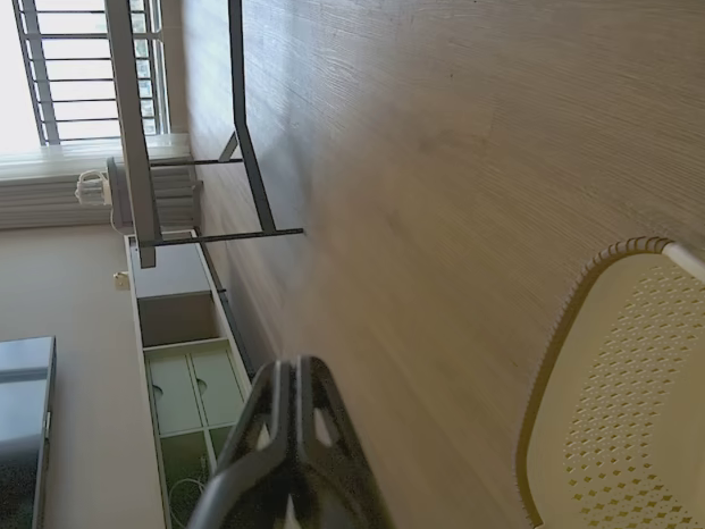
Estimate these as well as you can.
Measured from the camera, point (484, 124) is 30.5in away.
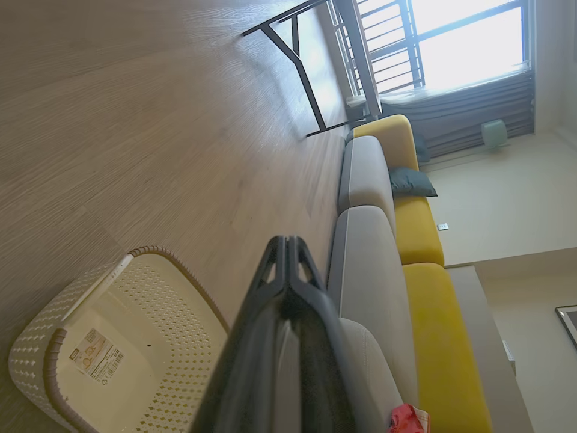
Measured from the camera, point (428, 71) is 122.7in away.
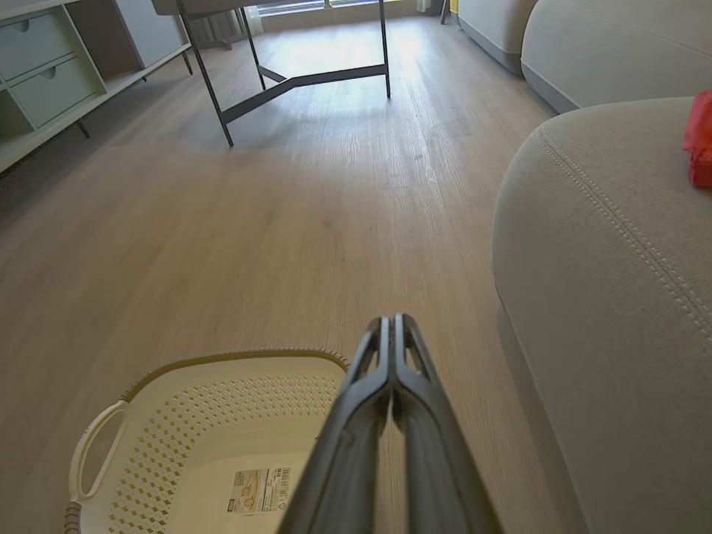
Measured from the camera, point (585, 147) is 13.5in away.
